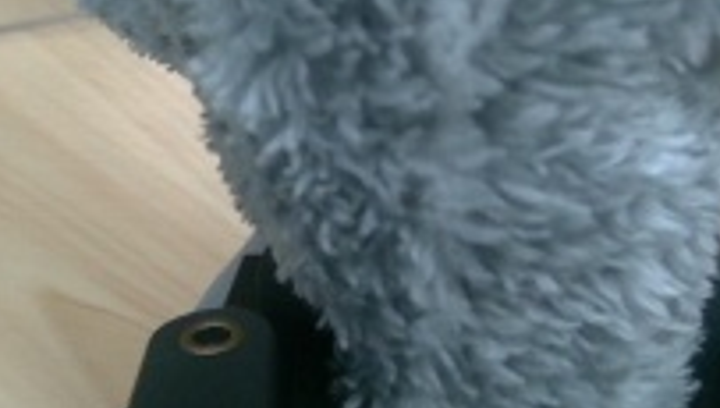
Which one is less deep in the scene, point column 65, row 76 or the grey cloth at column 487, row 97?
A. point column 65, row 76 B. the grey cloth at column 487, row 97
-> B. the grey cloth at column 487, row 97
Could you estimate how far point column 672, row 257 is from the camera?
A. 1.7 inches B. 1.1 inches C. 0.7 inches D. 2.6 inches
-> D. 2.6 inches
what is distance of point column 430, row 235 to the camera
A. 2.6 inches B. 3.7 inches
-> A. 2.6 inches
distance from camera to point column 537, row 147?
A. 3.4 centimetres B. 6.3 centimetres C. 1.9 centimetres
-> B. 6.3 centimetres
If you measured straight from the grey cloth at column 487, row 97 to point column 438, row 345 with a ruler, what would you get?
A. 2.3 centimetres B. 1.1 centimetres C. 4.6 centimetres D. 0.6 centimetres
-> A. 2.3 centimetres
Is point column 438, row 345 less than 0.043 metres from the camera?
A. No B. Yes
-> A. No
